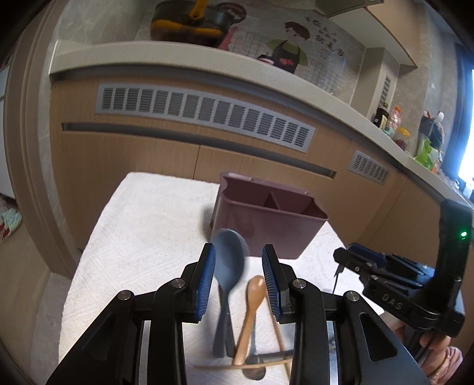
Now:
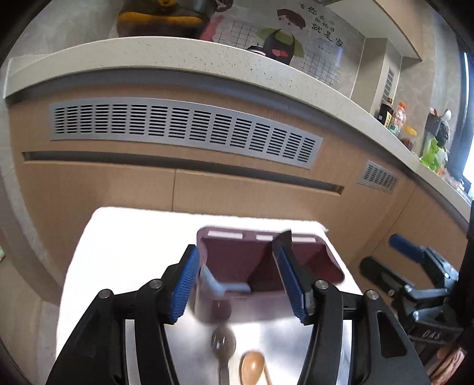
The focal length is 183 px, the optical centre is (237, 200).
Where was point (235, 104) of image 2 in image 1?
[248, 98]
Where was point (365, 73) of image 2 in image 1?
[364, 80]
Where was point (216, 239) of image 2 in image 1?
[234, 179]
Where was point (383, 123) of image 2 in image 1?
[378, 125]
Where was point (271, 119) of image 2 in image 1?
[274, 111]
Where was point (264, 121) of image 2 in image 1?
[269, 112]
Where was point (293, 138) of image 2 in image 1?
[291, 127]
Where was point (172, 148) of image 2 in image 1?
[199, 127]
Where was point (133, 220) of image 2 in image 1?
[161, 182]
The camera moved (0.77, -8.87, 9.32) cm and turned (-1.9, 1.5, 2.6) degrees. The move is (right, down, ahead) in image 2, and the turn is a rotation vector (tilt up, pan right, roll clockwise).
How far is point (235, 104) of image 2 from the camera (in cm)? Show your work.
In image 1: (248, 98)
Lens distortion: too large to triangulate
Estimated depth ≈ 28.6 cm
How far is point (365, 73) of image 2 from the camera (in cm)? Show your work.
In image 1: (364, 80)
Lens distortion: too large to triangulate
Estimated depth ≈ 68.5 cm
